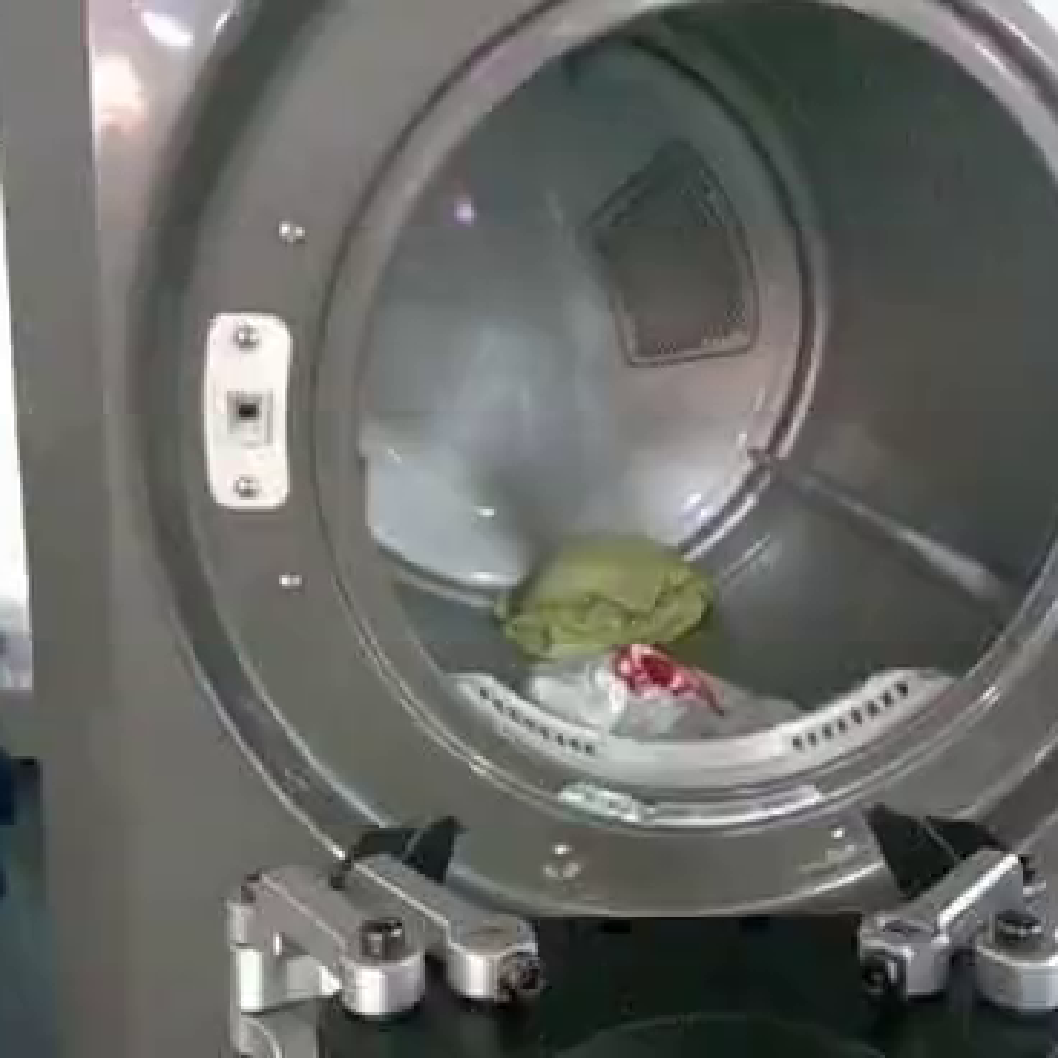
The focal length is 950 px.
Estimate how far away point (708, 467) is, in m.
0.139
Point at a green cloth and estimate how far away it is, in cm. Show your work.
Pixel: (613, 593)
Edges: (503, 609), (704, 578)
Size in pixels = sqrt((704 - 503)**2 + (609 - 578)**2) = 203 px
True size ~ 2.8 cm
Depth = focal length * true size / size in pixels = 950 * 2.8 / 203 = 13.1 cm
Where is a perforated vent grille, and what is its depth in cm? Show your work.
Pixel: (671, 248)
Edges: (644, 167), (703, 354)
Size in pixels = sqrt((703 - 644)**2 + (354 - 167)**2) = 196 px
True size ~ 2.7 cm
Depth = focal length * true size / size in pixels = 950 * 2.7 / 196 = 13.1 cm
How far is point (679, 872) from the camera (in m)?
0.069
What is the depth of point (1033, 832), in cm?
7.2
